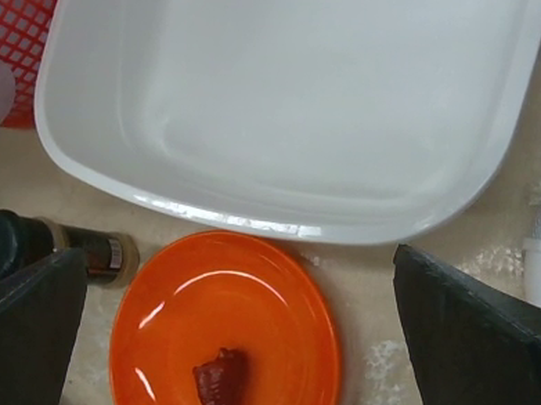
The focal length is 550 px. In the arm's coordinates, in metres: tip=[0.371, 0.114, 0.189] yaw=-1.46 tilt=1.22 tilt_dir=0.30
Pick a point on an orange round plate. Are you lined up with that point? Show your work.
Orange round plate: pixel (273, 322)
Going straight down, the gripper lands at: (385, 308)
Error right in the picture ~ -0.063 m
Error up in the picture ~ -0.006 m
Picture right, in the arm's axes = (cos(yaw), sin(yaw)) = (cos(-1.46), sin(-1.46)) = (0.111, -0.994)
Picture up, in the arm's axes = (-sin(yaw), cos(yaw)) = (0.994, 0.111)
Move = error right * picture right + error up * picture up = -0.063 * (0.111, -0.994) + (-0.006) * (0.994, 0.111) = (-0.013, 0.062) m
Target = tip + move = (0.371, 0.114) + (-0.013, 0.062) = (0.358, 0.176) m
Length of the move = sqrt((-0.013)**2 + 0.062**2) = 0.063 m
Lined up (within 0.02 m)? 0.063 >= 0.02, so no
